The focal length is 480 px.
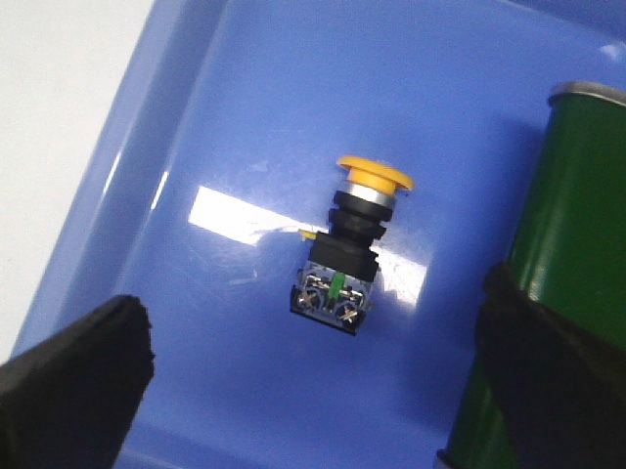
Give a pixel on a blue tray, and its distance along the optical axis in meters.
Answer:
(244, 98), 0.246 meters

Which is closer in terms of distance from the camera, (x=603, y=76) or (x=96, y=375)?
(x=96, y=375)

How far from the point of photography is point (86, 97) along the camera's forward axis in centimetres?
24.7

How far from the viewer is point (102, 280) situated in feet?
0.740

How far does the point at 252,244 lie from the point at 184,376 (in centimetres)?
7.2

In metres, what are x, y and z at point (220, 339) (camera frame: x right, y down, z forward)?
(-0.046, 0.061, 0.238)

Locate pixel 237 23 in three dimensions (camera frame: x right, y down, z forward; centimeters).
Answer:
(-3.9, -9.7, 24.5)

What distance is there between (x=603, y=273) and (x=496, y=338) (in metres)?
0.091

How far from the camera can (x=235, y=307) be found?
0.239 m

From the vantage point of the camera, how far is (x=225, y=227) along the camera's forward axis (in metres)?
0.242

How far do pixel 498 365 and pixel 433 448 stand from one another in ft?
0.496

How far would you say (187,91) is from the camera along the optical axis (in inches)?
9.31

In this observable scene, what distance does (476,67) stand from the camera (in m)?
0.247

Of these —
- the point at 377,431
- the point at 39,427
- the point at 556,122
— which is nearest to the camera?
the point at 39,427

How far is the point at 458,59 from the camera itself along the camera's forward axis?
24.8 cm

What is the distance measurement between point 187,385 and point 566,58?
25.0 centimetres

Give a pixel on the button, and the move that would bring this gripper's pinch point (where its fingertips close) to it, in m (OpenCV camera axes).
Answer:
(352, 240), offset (0.018, -0.021, 0.101)

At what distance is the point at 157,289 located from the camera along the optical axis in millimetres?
240

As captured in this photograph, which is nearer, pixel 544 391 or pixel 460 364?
pixel 544 391
